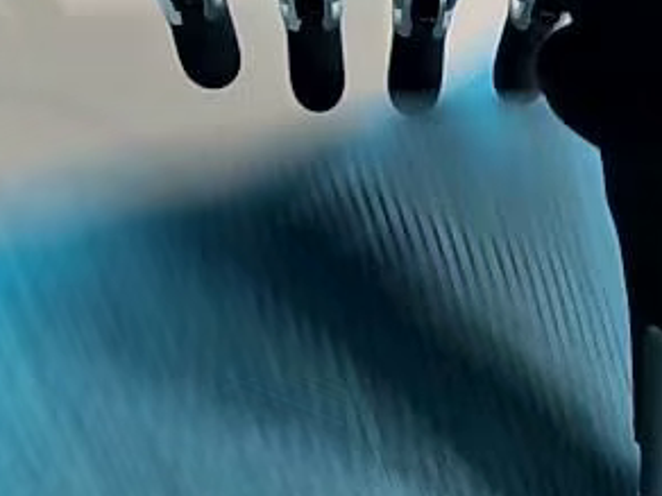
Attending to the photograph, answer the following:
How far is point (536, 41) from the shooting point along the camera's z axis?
0.129 m

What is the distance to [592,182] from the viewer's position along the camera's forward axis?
10.7cm

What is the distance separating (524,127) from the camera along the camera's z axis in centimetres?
11.5

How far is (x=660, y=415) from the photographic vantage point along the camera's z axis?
7.4 cm

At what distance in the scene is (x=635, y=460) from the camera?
0.331ft

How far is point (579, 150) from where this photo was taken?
0.361 ft
